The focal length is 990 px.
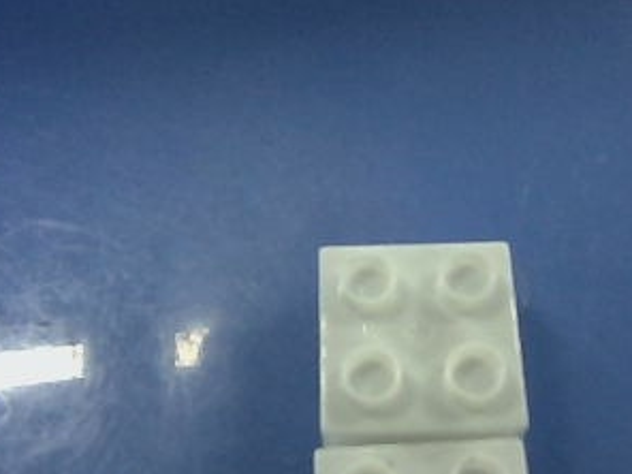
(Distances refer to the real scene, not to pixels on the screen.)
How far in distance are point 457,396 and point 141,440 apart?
5.7 cm

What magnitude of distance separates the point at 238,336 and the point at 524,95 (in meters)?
0.077

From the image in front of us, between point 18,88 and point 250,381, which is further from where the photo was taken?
point 18,88

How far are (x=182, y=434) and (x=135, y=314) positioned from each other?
25 millimetres

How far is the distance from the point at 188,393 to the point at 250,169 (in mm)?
47

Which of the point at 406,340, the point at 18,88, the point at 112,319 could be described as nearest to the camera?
the point at 406,340

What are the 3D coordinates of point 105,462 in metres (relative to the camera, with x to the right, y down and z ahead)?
(-0.036, 0.039, 0.172)

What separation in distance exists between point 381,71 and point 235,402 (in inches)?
2.98

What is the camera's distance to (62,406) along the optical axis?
17.7 centimetres

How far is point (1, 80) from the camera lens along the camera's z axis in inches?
8.23

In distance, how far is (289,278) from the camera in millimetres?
186

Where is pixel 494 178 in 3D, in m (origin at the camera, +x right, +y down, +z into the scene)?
(0.035, -0.012, 0.193)

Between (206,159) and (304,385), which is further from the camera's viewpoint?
(206,159)

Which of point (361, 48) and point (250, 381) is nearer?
point (250, 381)

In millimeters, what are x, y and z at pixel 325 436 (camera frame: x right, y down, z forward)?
(2, 31, 153)

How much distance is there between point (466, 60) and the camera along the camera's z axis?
0.676 feet

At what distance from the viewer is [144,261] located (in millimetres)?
189

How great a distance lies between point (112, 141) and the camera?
0.201m

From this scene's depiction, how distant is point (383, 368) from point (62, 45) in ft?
0.346

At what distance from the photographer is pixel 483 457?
0.148 meters

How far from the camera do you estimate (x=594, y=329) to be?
17.8cm

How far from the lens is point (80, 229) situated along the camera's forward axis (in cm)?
19.2

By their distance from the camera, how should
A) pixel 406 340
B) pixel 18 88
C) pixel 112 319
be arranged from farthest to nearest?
pixel 18 88 → pixel 112 319 → pixel 406 340
